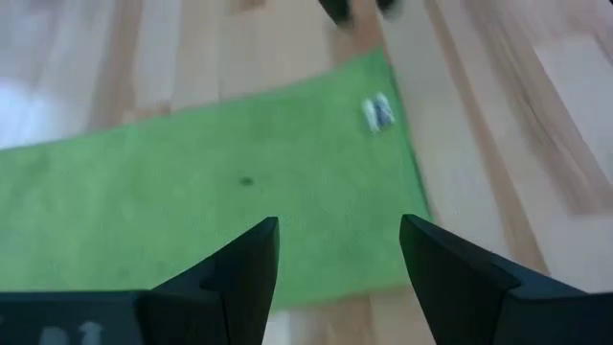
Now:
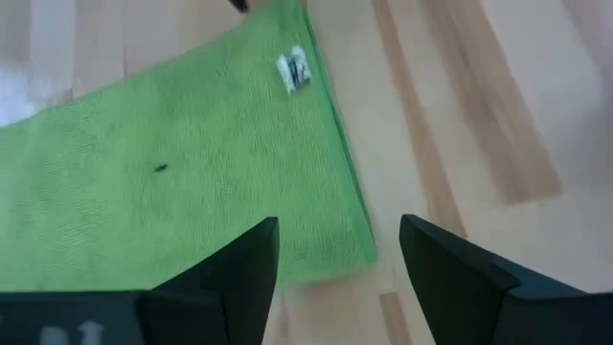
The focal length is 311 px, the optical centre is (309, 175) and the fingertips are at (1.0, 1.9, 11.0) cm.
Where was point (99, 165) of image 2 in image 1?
[190, 173]
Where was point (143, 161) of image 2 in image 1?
[230, 174]
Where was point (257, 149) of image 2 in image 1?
[339, 174]
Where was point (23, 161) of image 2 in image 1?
[120, 161]
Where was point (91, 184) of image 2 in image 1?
[181, 188]
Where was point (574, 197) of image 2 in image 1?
out of view
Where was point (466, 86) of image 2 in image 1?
[531, 124]
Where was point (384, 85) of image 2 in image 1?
[459, 128]
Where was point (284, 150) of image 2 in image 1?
[364, 177]
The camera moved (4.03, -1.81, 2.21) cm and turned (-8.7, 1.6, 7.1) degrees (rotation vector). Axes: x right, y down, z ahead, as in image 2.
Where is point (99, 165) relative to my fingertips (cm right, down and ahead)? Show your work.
Match in image 1: (190, 173)
Lens distortion: small
Without the rotation = (190, 173) rotated by (8.7, -1.6, -7.1) degrees = (177, 141)
Shift in x = 177 - 99 = 78 px
Pixels from centre = 177 - 309 = -132 px
Depth = (focal length * move right - pixels from centre * move ahead) / shift = (311 * 4.03 - (-132) * 2.21) / 78 = (1253.33 - (-291.72)) / 78 = 1545.05 / 78 = 19.8 cm
Right of the camera ~ -13.6 cm
Down from the camera ~ -0.7 cm
From the fingertips = (right, down, depth) - fingertips = (-13.6, -0.7, 19.8) - (1.0, 1.9, 11.0) = (-14.6, -2.6, 8.8) cm
Would the fingertips close on that exact spot? no
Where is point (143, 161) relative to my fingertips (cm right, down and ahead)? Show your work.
Match in image 1: (230, 174)
Lens distortion: small
Without the rotation = (230, 174) rotated by (8.7, -1.6, -7.1) degrees = (217, 137)
Shift in x = 217 - 143 = 74 px
Pixels from centre = 217 - 309 = -92 px
Depth = (focal length * move right - pixels from centre * move ahead) / shift = (311 * 4.03 - (-92) * 2.21) / 74 = (1253.33 - (-203.32)) / 74 = 1456.65 / 74 = 19.7 cm
Right of the camera = (x - centre x) * depth / focal length = (143 - 309) * 19.7 / 311 = -10.5 cm
Down from the camera = (y - centre y) * depth / focal length = (161 - 175) * 19.7 / 311 = -0.9 cm
From the fingertips = (right, down, depth) - fingertips = (-10.5, -0.9, 19.7) - (1.0, 1.9, 11.0) = (-11.5, -2.8, 8.7) cm
Would the fingertips close on that exact spot? no
